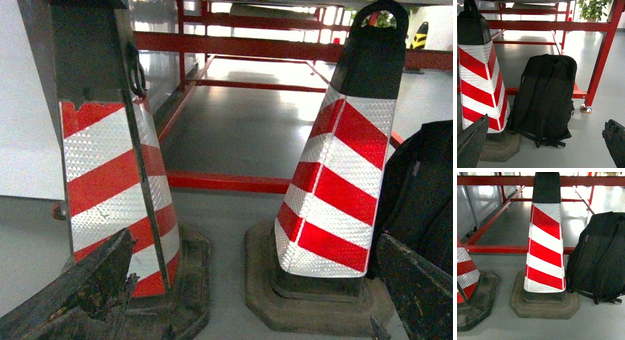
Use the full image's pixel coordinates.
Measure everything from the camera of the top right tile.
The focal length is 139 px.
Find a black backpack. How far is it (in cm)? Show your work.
Pixel: (545, 101)
Edge pixels: (538, 147), (546, 54)
Apparent size = √((546 − 538)² + (147 − 54)²) = 93 px
True size ≈ 47.4 cm
Distance from the camera = focal length × true size ÷ apparent size = 139 × 47.4 ÷ 93 = 70.8 cm
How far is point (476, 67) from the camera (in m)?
0.545
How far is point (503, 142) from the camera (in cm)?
70.7
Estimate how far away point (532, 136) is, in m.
0.770
